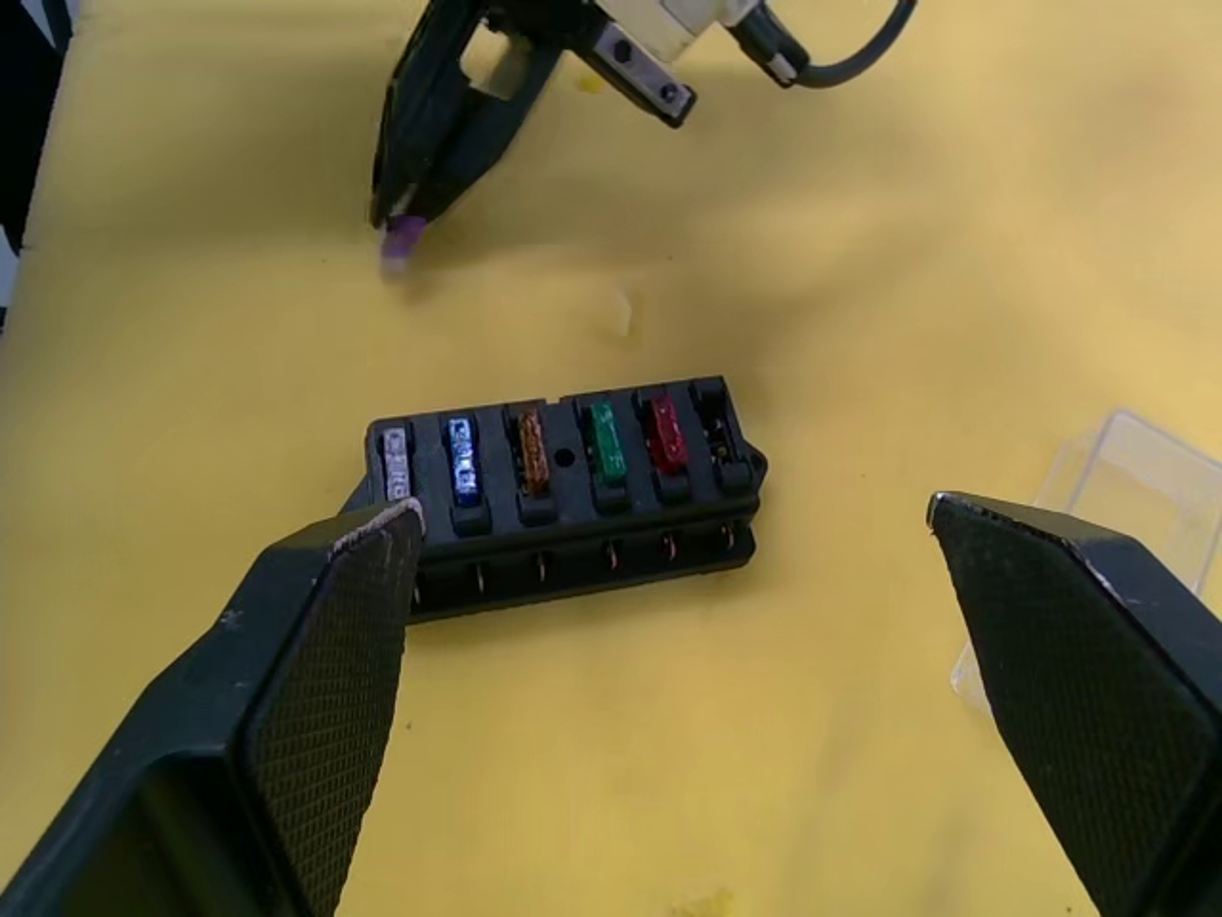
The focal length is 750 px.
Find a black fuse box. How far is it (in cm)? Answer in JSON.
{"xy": [592, 520], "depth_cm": 17.4}
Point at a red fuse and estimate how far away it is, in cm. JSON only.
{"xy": [669, 447], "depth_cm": 17.7}
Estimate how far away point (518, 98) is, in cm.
21.7
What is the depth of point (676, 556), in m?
0.184
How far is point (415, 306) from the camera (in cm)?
22.0
